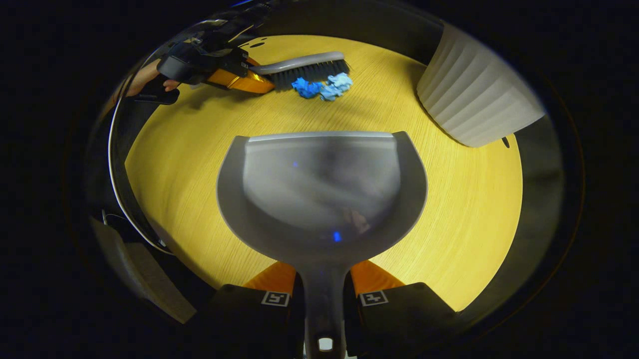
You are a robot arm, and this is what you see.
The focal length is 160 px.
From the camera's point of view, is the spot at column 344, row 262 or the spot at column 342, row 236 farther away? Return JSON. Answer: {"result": "spot at column 342, row 236"}
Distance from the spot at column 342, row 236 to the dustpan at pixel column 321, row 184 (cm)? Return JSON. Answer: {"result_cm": 6.5}
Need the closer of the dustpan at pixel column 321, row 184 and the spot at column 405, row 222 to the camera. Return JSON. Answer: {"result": "spot at column 405, row 222"}
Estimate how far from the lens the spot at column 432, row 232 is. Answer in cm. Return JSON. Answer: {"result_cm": 18.4}
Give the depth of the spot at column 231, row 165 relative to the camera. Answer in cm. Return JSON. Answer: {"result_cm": 15.1}
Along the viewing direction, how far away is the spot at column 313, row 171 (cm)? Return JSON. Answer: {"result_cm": 17.1}
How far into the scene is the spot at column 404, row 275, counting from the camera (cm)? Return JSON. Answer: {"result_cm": 17.4}
